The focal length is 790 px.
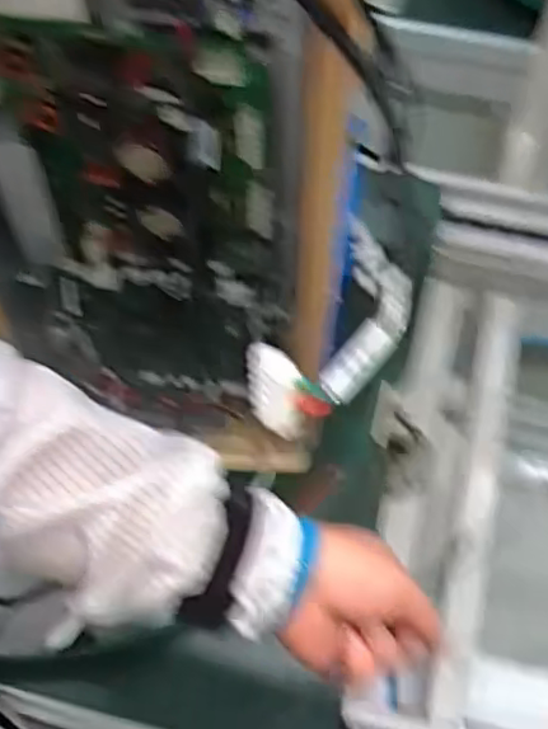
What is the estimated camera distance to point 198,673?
0.726 metres

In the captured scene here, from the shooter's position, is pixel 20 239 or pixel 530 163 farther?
pixel 530 163

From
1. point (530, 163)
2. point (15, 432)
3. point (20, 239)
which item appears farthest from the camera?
point (530, 163)

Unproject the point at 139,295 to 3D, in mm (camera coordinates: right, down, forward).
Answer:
(-108, -56, 640)

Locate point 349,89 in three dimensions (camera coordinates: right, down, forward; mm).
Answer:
(39, -145, 415)

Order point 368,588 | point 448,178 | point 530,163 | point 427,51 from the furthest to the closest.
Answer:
1. point 530,163
2. point 427,51
3. point 448,178
4. point 368,588

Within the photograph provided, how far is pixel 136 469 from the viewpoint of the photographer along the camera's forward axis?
429 millimetres

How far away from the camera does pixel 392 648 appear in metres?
0.495

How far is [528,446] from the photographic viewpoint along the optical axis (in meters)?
1.469

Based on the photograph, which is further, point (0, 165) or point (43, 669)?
point (43, 669)

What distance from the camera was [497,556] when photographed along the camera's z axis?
4.994 feet

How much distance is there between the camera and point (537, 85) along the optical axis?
1.284m

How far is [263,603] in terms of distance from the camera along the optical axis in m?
0.452

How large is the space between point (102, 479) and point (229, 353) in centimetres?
28.5

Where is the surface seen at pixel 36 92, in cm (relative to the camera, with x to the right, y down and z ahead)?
(-14.0, -16.1, 46.7)

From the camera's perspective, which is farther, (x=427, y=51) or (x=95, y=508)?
(x=427, y=51)

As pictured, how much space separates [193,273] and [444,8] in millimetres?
801

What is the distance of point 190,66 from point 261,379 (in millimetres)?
182

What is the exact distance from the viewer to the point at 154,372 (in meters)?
0.751

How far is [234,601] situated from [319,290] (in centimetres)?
24.7

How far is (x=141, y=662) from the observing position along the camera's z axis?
729 millimetres

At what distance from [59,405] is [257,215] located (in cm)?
19.0

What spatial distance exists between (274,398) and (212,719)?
17.11 inches
